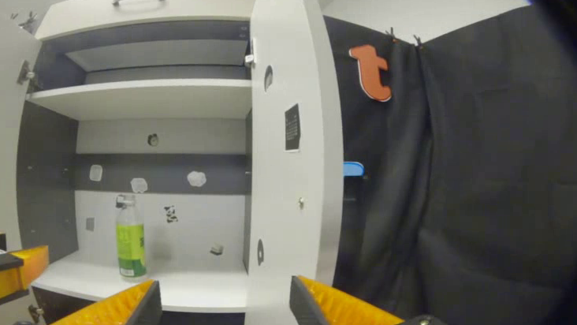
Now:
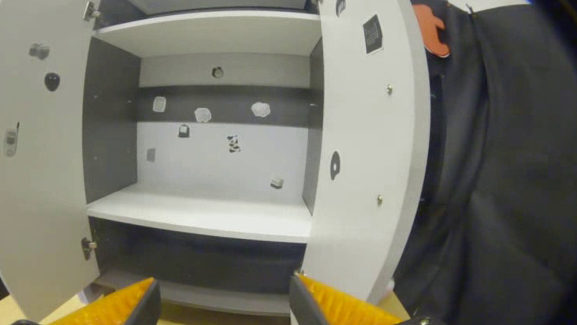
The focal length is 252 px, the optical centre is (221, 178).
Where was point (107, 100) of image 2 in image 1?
[42, 170]
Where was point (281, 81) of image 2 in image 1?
[216, 148]
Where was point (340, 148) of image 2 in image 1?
[264, 238]
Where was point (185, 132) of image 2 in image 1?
[122, 203]
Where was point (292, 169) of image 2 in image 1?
[230, 236]
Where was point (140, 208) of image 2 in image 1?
[82, 280]
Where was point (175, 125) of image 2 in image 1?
[112, 195]
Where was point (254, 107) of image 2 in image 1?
[190, 177]
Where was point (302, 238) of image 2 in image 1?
[239, 308]
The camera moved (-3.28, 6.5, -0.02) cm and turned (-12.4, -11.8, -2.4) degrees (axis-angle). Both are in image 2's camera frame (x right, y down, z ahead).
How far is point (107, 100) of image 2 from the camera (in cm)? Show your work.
Same point in image 1: (42, 170)
Lens distortion: too large to triangulate
Depth by eye ≈ 54.9 cm
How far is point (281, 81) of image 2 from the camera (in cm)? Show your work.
Same point in image 1: (216, 148)
Lens distortion: too large to triangulate
Depth by eye ≈ 64.0 cm
